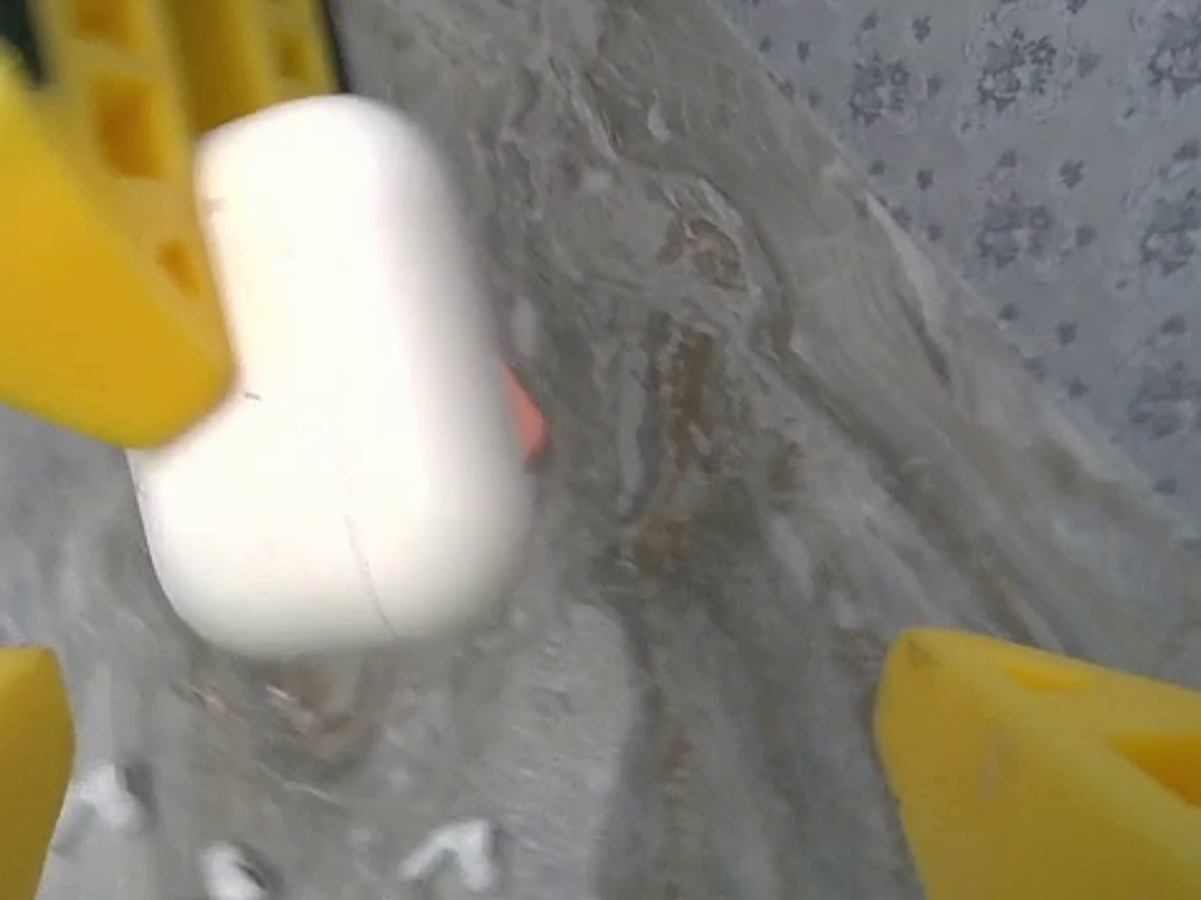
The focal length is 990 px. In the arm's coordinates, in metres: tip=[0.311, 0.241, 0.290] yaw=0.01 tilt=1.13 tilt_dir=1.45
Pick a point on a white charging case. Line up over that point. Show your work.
White charging case: at (343, 508)
Going straight down, the gripper lands: below the picture
Error right in the picture: about -0.014 m
Error up in the picture: about 0.015 m
Picture right, in the arm's axes = (cos(yaw), sin(yaw)) = (cos(0.01), sin(0.01)) = (1.000, 0.010)
Picture up, in the arm's axes = (-sin(yaw), cos(yaw)) = (-0.010, 1.000)
Move = error right * picture right + error up * picture up = -0.014 * (1.000, 0.010) + 0.015 * (-0.010, 1.000) = (-0.014, 0.015) m
Target = tip + move = (0.311, 0.241) + (-0.014, 0.015) = (0.297, 0.256) m
Length of the move = sqrt((-0.014)^2 + 0.015^2) = 0.021 m
Lined up before moving (within 0.02 m)? 0.021 >= 0.02, so no
